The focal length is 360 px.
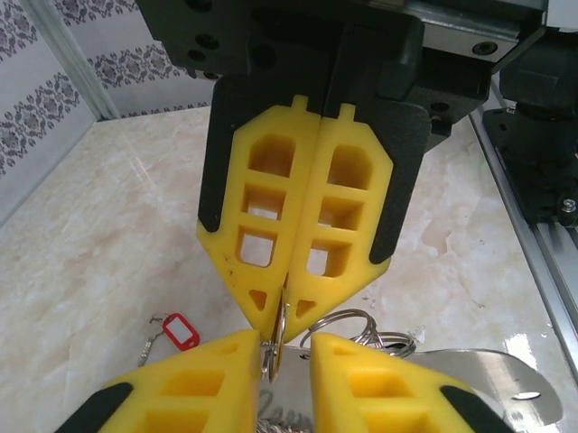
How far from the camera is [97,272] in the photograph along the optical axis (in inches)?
17.16

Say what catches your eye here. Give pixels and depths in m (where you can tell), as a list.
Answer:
- small metal ring [281,316]
- red-tagged key [179,329]: 0.350 m

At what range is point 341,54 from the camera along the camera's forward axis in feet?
0.274

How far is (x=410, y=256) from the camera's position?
35.3cm

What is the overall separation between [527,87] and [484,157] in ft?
0.371

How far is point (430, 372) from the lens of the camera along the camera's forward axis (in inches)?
2.75

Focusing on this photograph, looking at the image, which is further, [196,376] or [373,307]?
[373,307]

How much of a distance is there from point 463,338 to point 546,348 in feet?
0.189

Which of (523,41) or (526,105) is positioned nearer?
(523,41)

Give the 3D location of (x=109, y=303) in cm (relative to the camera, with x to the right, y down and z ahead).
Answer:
(-19.5, 9.5, 39.7)

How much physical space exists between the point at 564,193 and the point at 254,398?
1.310 feet

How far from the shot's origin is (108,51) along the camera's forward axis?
28.63 inches

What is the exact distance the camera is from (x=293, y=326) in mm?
97

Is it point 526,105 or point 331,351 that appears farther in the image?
point 526,105

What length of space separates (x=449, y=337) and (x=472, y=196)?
0.174 meters

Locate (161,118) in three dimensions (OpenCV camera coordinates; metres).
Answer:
(-0.242, -0.200, 0.703)

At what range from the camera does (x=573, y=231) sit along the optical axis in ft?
1.098

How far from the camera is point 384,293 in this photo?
1.088ft
